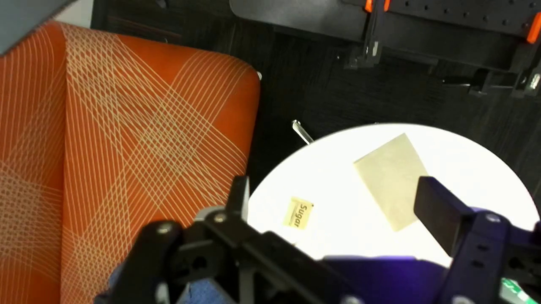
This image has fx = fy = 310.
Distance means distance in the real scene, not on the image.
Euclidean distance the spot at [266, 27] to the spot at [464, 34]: 34.7 inches
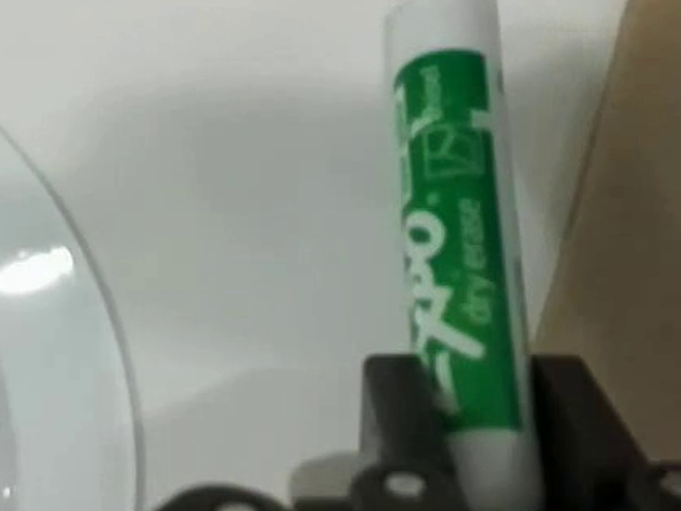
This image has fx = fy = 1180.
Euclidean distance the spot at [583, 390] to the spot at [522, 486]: 0.6 inches
